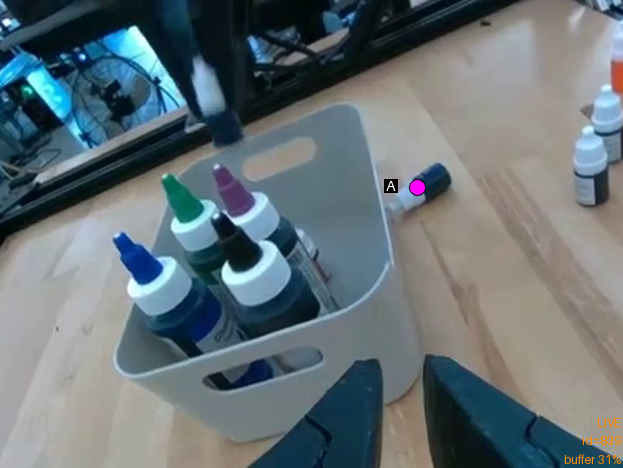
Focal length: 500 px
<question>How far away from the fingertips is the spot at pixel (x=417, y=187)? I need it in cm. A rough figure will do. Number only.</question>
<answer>26</answer>
